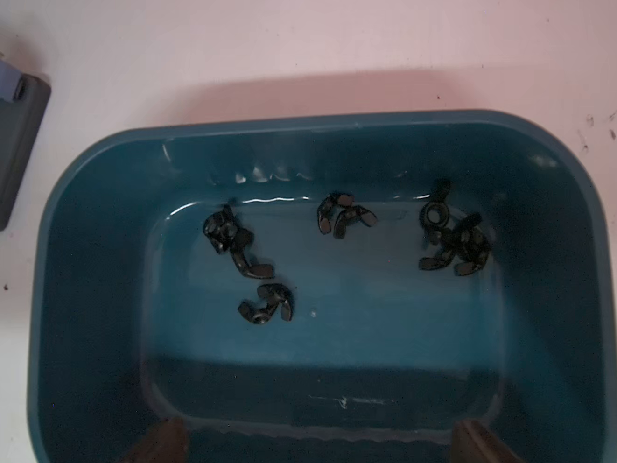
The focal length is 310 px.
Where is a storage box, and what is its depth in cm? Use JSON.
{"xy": [85, 319], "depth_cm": 17.0}
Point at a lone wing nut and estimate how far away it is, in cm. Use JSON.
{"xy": [266, 304], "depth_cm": 20.0}
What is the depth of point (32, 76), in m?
0.230
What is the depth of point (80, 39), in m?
0.233
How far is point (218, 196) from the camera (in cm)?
20.8
